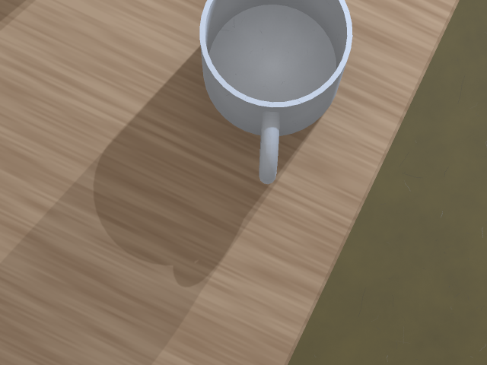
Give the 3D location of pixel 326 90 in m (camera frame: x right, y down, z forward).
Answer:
(0.046, -0.051, 0.848)

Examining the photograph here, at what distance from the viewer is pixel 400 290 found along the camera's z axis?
183.8 cm

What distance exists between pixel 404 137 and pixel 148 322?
993 mm

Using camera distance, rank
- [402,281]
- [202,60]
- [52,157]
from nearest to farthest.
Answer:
[202,60], [52,157], [402,281]

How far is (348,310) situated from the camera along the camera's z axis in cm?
183.4

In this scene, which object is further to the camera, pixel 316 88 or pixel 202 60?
pixel 316 88

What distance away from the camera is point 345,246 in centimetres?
184.5

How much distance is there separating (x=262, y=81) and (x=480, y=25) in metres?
1.003

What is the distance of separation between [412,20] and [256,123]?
0.128 meters

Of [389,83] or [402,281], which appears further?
[402,281]

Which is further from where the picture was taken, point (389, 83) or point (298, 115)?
point (389, 83)

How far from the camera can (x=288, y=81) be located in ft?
3.062

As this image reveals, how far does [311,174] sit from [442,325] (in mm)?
941

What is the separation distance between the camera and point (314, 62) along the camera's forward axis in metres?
0.935

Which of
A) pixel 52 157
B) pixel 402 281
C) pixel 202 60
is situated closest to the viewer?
pixel 202 60

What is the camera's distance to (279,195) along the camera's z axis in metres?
0.927

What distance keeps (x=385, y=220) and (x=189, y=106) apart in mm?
943

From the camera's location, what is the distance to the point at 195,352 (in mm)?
913

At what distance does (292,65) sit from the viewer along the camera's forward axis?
0.935m

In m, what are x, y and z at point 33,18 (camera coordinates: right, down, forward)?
(-0.131, -0.102, 0.942)

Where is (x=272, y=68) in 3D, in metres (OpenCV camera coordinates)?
(0.018, -0.070, 0.934)

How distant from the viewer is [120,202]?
3.038 ft

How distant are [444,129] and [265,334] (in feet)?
3.256
